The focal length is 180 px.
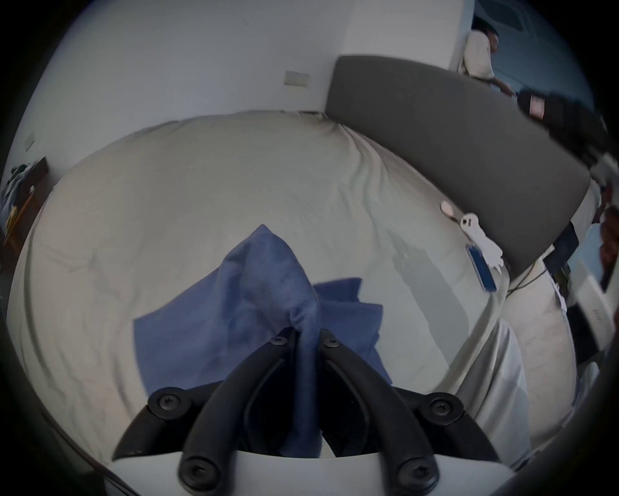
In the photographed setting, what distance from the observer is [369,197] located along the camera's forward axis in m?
0.432

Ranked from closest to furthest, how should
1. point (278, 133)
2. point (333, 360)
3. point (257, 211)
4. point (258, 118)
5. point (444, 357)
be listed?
1. point (333, 360)
2. point (444, 357)
3. point (257, 211)
4. point (278, 133)
5. point (258, 118)

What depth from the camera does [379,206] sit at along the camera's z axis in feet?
1.363

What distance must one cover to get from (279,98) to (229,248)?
1.216 m

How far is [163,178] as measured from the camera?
36.3 cm

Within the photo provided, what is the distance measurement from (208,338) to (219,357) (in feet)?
0.081

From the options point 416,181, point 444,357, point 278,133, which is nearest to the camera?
point 444,357

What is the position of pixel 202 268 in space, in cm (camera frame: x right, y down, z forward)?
(-15.5, 2.9, 23.7)

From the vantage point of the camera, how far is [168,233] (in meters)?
0.261

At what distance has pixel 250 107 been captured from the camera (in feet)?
3.032

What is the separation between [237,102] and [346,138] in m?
0.757

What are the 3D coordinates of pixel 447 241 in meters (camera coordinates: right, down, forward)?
(0.363, -0.021, 0.395)

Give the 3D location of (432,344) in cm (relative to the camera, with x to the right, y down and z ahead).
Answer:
(18.9, 14.8, 21.8)

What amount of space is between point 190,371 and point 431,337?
333mm

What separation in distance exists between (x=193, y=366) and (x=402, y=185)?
2.193 feet

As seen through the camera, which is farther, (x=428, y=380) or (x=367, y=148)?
(x=367, y=148)

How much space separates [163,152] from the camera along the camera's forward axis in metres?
0.466

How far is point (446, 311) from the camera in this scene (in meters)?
0.260

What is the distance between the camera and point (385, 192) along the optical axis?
1.535 ft

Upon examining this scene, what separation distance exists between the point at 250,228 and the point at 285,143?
1.467 feet

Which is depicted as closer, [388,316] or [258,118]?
[388,316]

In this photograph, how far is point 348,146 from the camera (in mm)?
682

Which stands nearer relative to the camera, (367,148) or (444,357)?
(444,357)
